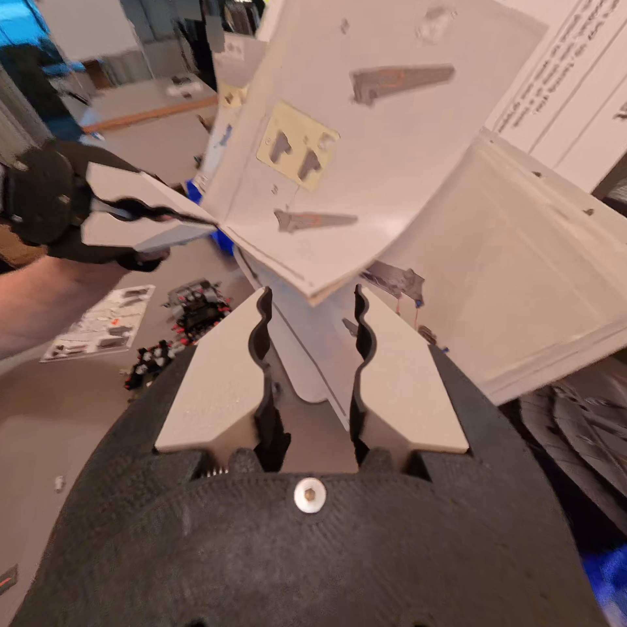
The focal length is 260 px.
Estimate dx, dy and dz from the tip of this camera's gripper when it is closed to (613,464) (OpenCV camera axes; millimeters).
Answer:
(213, 123, 35)

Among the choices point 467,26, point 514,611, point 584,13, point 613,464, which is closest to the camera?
point 514,611

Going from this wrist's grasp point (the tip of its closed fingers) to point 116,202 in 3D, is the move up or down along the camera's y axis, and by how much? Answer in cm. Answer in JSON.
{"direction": "up", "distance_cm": 7.2}

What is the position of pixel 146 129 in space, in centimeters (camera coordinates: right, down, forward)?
(-84.9, -93.7, 133.9)

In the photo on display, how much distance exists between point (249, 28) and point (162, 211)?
1.546 meters

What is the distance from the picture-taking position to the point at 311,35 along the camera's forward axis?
6.57 inches

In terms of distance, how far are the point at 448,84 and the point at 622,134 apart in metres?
0.097

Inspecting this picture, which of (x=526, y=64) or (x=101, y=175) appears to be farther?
(x=101, y=175)

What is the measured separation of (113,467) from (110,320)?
0.558 metres

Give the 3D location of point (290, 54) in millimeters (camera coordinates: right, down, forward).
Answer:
(-15, -172, 175)

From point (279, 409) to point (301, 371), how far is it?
0.061 metres

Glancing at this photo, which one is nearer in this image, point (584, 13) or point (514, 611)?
point (514, 611)

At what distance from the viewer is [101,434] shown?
1.183 ft

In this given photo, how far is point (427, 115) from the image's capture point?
15.0 centimetres

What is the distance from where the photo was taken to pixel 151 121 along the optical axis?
4.698 ft

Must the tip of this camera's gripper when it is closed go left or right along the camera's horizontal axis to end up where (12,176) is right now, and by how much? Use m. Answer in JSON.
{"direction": "left", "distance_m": 0.234}

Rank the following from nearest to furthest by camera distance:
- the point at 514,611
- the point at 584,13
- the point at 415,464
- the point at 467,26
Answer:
the point at 514,611, the point at 415,464, the point at 467,26, the point at 584,13

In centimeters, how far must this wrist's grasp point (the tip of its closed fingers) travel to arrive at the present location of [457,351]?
11.0

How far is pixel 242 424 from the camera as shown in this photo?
67mm

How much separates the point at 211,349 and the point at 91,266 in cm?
30.5

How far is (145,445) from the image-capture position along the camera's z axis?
0.061m

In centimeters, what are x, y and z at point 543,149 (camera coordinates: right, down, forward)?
(14.1, -10.1, 16.2)

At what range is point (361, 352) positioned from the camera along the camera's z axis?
111 millimetres

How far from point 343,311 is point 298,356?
0.687ft

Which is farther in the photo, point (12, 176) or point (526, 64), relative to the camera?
point (12, 176)

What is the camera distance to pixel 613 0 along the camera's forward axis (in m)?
0.146

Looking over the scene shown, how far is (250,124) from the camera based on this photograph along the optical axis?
19.8 centimetres
